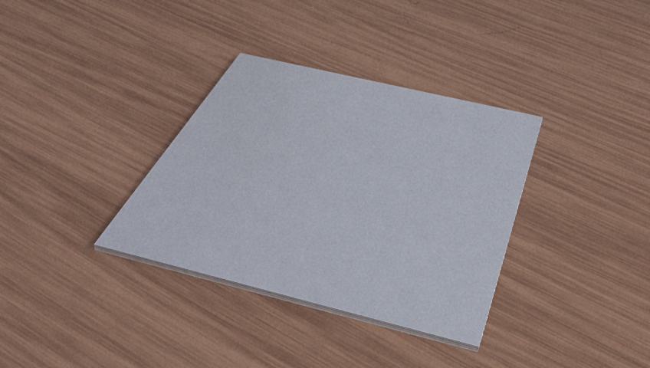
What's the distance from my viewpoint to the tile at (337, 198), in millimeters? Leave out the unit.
284
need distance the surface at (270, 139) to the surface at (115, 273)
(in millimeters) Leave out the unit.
69
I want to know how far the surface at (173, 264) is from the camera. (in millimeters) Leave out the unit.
261
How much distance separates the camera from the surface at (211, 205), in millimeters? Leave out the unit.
280
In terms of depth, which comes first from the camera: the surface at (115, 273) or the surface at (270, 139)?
surface at (115, 273)
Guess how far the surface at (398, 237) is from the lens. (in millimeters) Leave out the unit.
272
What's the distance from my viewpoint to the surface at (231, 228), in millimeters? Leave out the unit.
272
